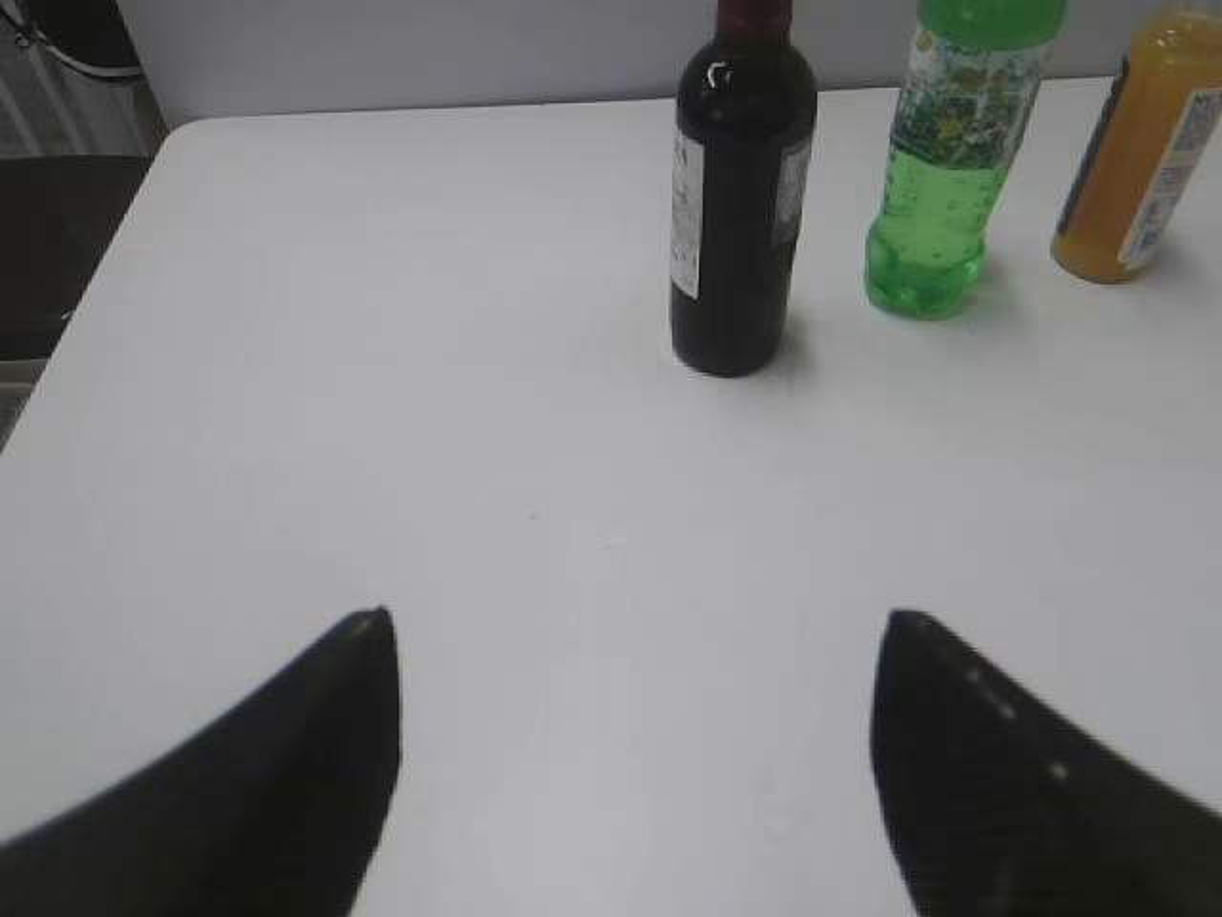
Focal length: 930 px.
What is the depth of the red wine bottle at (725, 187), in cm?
39.8
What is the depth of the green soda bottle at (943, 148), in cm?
42.8
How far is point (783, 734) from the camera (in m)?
0.341
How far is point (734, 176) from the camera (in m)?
0.385
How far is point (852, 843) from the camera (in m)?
0.315
